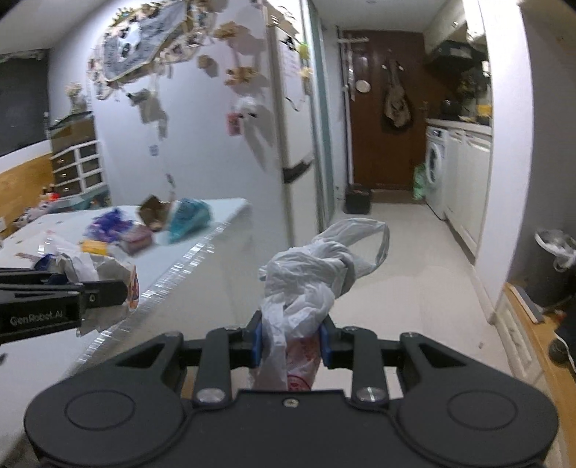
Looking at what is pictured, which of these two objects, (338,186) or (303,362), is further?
(338,186)

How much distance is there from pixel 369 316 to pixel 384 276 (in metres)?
0.38

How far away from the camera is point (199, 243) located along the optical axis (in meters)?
0.43

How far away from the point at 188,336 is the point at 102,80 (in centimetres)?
159.4

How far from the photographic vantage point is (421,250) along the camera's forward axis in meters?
1.77

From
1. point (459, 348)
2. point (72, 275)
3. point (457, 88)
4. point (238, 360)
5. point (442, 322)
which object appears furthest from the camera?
point (457, 88)

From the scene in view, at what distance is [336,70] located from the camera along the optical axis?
2.40m

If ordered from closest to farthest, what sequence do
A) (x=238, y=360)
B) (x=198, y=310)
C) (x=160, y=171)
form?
(x=238, y=360) → (x=198, y=310) → (x=160, y=171)

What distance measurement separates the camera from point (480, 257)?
1280 millimetres

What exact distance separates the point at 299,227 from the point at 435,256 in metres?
1.02

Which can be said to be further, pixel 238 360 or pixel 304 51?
pixel 304 51

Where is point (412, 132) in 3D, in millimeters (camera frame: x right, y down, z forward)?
(1362, -1145, 2663)

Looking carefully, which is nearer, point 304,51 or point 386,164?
point 304,51

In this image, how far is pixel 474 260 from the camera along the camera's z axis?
144.1 centimetres

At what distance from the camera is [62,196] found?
1253mm

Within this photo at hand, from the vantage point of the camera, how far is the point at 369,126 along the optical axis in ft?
9.05

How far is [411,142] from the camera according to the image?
2710mm

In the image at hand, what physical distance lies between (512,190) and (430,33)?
2127 mm

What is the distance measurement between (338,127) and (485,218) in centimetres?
182.4

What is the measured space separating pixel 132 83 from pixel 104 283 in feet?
4.73

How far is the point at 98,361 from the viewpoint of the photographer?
0.699 ft

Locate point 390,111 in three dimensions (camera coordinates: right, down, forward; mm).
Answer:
(1099, -1348, 2626)

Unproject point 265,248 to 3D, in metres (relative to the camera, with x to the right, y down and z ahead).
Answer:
(-0.105, 0.070, 1.305)
